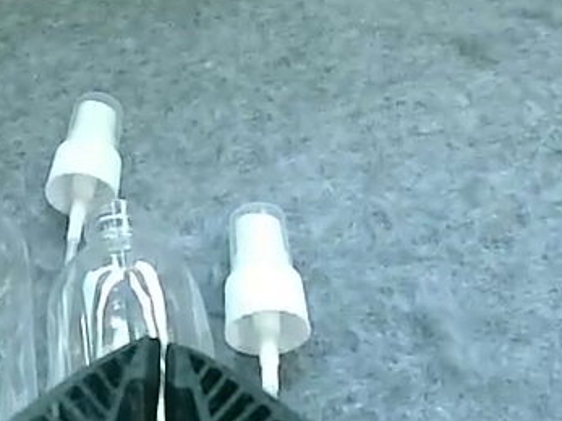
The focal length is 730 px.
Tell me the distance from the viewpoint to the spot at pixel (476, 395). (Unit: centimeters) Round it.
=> The spot at pixel (476, 395) sits about 20 cm away.
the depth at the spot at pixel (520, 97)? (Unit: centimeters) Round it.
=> Approximately 26 cm.
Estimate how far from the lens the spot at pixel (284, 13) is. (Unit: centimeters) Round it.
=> I'd say 30 cm.
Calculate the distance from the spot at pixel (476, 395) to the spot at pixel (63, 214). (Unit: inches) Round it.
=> Close to 5 in.
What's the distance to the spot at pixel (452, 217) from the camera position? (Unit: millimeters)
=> Looks like 233 mm.
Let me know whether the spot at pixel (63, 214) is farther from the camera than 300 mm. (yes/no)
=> No.
